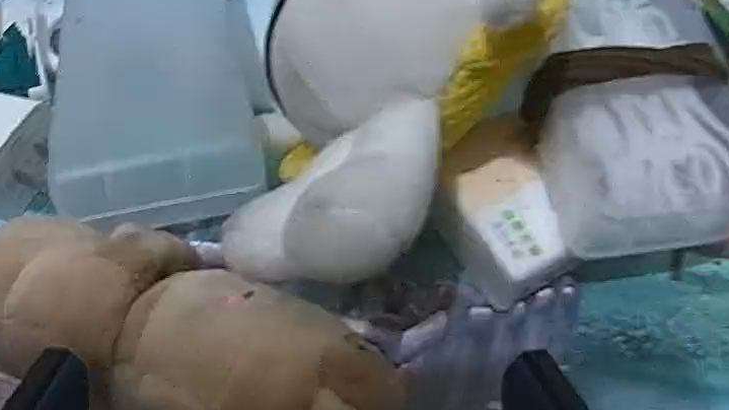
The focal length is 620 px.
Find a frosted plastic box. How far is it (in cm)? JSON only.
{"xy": [153, 130], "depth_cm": 17.1}
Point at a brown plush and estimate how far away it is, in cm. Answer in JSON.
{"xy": [243, 391], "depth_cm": 10.7}
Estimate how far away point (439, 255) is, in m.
0.170
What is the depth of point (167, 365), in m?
0.113
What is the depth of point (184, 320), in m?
0.117
